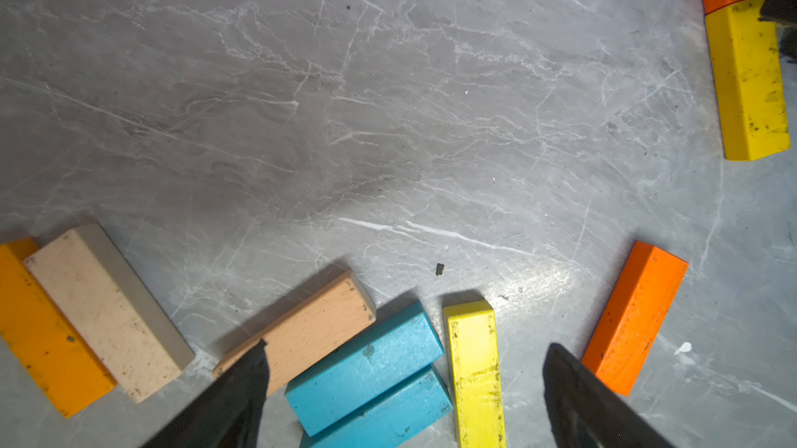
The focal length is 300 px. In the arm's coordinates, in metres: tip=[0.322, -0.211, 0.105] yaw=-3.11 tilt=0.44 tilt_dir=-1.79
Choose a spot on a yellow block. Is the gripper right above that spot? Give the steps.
Yellow block: at (470, 319)
Spot straight below the gripper: (392, 271)
Gap right in the image ≈ 0.045 m
Gap up in the image ≈ -0.024 m
Image right, in the arm's axes = (cos(yaw), sin(yaw)) = (cos(-3.11), sin(-3.11)) = (-1.000, -0.032)
Image up, in the arm's axes = (-sin(yaw), cos(yaw)) = (0.032, -1.000)
Move = gap right × image right + gap up × image up = 0.045 × (-1.000, -0.032) + (-0.024) × (0.032, -1.000) = (-0.046, 0.023) m
Target = tip + move = (0.322, -0.211) + (-0.046, 0.023) = (0.276, -0.188) m
Distance to move = √((-0.046)² + 0.023²) = 0.051 m
Lined up (within 0.02 m)? 0.051 ≥ 0.02, so no
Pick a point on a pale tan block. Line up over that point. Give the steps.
Pale tan block: at (78, 267)
Spot straight below the gripper: (392, 271)
Gap right in the image ≈ -0.159 m
Gap up in the image ≈ 0.012 m
Image right, in the arm's axes = (cos(yaw), sin(yaw)) = (cos(-3.11), sin(-3.11)) = (-1.000, -0.032)
Image up, in the arm's axes = (-sin(yaw), cos(yaw)) = (0.032, -1.000)
Move = gap right × image right + gap up × image up = -0.159 × (-1.000, -0.032) + 0.012 × (0.032, -1.000) = (0.159, -0.007) m
Target = tip + move = (0.322, -0.211) + (0.159, -0.007) = (0.481, -0.218) m
Distance to move = √(0.159² + (-0.007)²) = 0.159 m
Lined up to begin with (within 0.02 m)? 0.159 ≥ 0.02, so no
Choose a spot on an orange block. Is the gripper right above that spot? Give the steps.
Orange block: at (652, 275)
Spot straight below the gripper: (392, 271)
Gap right in the image ≈ 0.163 m
Gap up in the image ≈ -0.003 m
Image right, in the arm's axes = (cos(yaw), sin(yaw)) = (cos(-3.11), sin(-3.11)) = (-1.000, -0.032)
Image up, in the arm's axes = (-sin(yaw), cos(yaw)) = (0.032, -1.000)
Move = gap right × image right + gap up × image up = 0.163 × (-1.000, -0.032) + (-0.003) × (0.032, -1.000) = (-0.163, -0.002) m
Target = tip + move = (0.322, -0.211) + (-0.163, -0.002) = (0.159, -0.213) m
Distance to move = √((-0.163)² + (-0.002)²) = 0.163 m
Lined up (within 0.02 m)? 0.163 ≥ 0.02, so no
